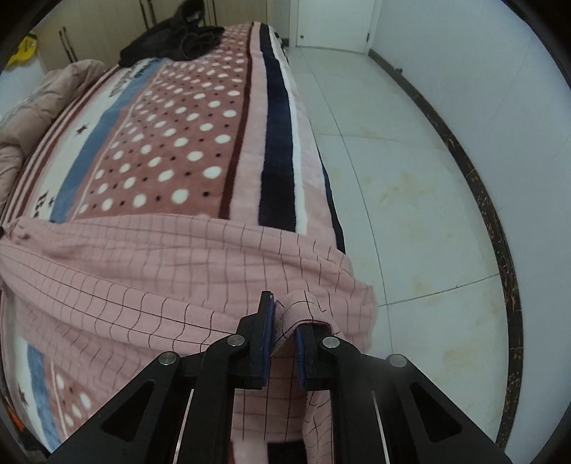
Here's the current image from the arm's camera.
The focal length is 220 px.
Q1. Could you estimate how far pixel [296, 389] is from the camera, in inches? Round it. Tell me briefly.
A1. In camera coordinates, pixel [296, 389] has a depth of 5 inches.

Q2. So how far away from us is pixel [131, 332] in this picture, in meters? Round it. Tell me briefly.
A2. The distance between the lens and pixel [131, 332] is 0.13 meters.

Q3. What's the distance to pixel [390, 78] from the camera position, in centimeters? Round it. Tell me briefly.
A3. Looking through the camera, pixel [390, 78] is about 137 centimeters away.

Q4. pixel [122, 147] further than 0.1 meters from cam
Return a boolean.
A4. true

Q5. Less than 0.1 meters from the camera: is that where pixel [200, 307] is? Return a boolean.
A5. false

